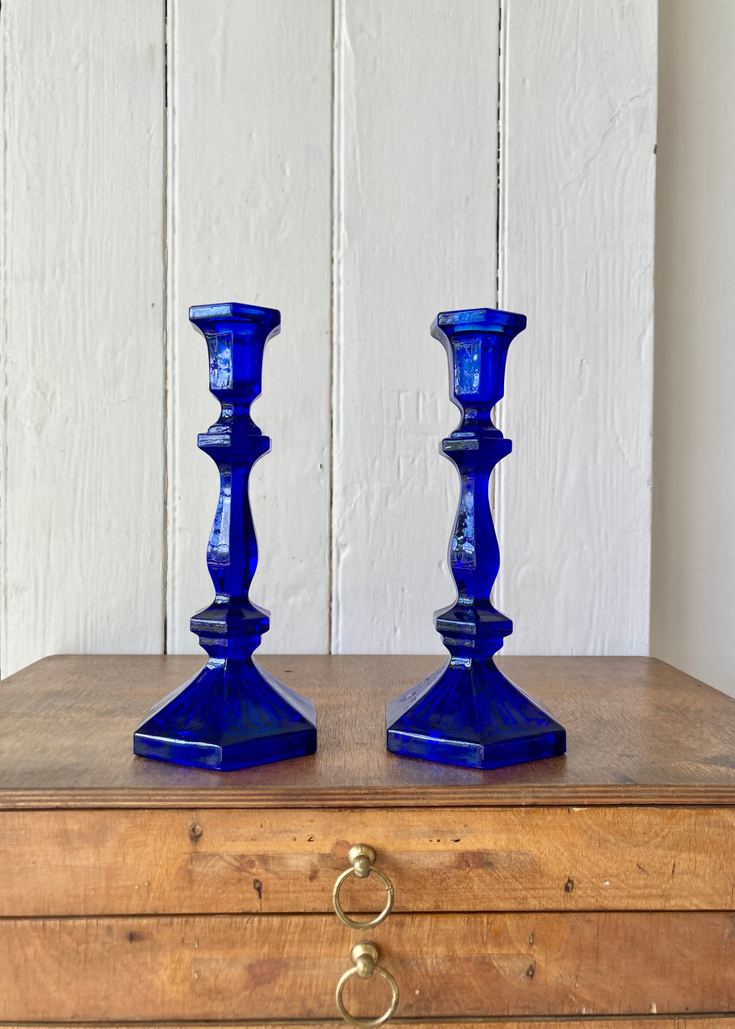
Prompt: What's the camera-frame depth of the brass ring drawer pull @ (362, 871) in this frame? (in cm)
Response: approximately 53.7 cm

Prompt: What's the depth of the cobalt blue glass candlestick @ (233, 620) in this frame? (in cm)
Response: approximately 60.3 cm

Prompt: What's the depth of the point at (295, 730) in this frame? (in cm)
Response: approximately 58.9 cm

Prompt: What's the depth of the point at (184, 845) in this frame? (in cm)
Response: approximately 54.4 cm

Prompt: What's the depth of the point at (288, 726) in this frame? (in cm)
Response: approximately 59.2 cm

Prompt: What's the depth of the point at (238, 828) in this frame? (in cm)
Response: approximately 54.5 cm

